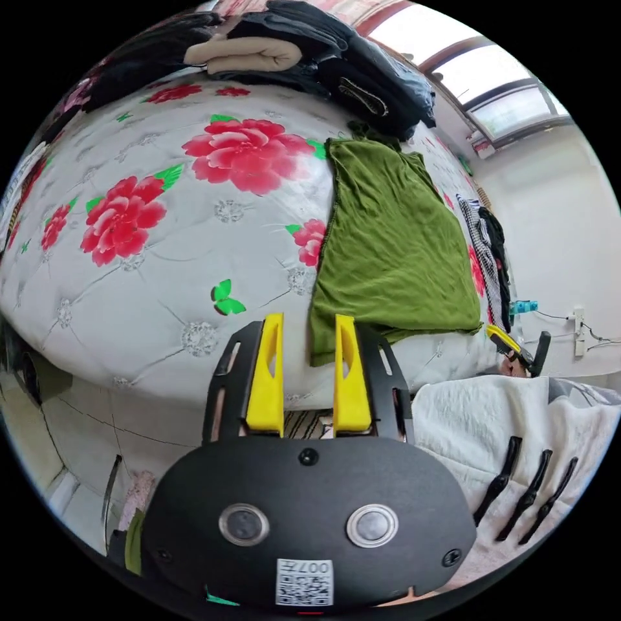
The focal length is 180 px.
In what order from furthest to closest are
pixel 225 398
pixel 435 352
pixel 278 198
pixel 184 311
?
pixel 435 352 → pixel 278 198 → pixel 184 311 → pixel 225 398

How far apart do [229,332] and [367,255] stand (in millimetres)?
195

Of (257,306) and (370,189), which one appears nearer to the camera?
(257,306)

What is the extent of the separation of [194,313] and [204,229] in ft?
0.294

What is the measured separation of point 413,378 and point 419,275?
0.172 metres

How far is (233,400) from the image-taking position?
2.63 inches

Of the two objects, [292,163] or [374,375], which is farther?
[292,163]

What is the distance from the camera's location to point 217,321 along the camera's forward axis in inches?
6.06

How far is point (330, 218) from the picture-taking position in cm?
22.1

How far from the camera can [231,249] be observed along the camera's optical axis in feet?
0.553

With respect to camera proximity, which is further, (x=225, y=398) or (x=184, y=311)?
(x=184, y=311)

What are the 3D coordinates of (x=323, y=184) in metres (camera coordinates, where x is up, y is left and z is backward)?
(0.191, -0.016, -0.225)

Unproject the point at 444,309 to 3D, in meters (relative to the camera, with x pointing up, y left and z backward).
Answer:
(0.013, -0.254, -0.296)

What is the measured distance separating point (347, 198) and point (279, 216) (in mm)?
114

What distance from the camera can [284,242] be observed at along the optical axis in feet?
0.627

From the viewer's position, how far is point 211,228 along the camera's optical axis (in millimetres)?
162

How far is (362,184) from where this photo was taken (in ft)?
0.825

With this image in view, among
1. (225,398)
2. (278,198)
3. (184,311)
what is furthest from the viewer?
(278,198)

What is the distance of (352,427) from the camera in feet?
0.202

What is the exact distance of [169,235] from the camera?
14.3cm

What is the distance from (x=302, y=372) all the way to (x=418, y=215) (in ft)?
1.251

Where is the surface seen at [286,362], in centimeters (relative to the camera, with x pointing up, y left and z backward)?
(-4.6, 2.6, -17.9)

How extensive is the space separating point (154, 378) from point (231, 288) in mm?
116
